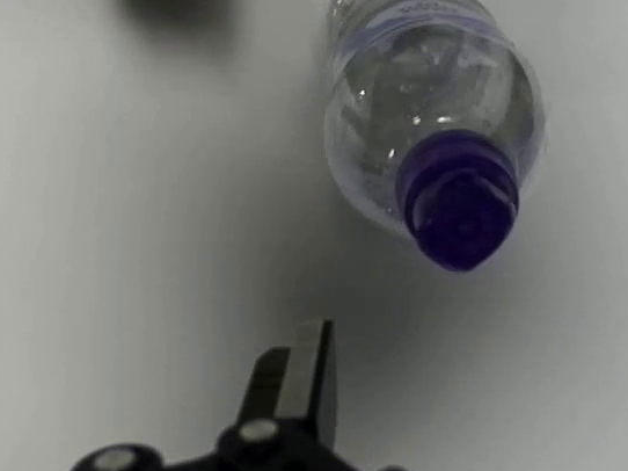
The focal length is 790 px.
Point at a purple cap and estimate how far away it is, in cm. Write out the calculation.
Position in the image: (455, 176)
Opposite edges: (410, 150), (502, 242)
Size in the image = √((502 - 410)² + (242 - 150)²) = 130 px
Actual size ≈ 3.5 cm
Depth = focal length × actual size / size in the image = 790 × 3.5 / 130 = 21.3 cm
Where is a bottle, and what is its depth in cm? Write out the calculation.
Position in the image: (435, 121)
Opposite edges: (326, 105), (543, 115)
Size in the image = √((543 - 326)² + (115 - 105)²) = 217 px
Actual size ≈ 6.8 cm
Depth = focal length × actual size / size in the image = 790 × 6.8 / 217 = 24.8 cm
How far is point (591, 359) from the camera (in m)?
0.528
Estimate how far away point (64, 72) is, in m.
0.417
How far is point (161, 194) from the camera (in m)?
0.453
